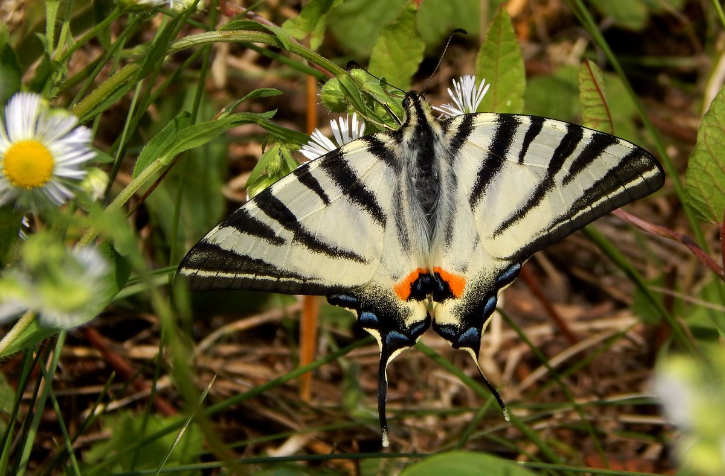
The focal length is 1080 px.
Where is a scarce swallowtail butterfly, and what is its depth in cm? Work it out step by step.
Pixel: (425, 222)
Edges: (189, 283), (653, 160)
Apparent span = sqrt((653 - 189)^2 + (283 - 160)^2) = 480 px
True span: about 6.7 cm
Distance = focal length * true span / apparent span = 1080 * 6.7 / 480 = 15.1 cm
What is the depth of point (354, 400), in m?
0.20
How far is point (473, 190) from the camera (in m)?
0.15
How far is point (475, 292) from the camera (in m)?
0.15
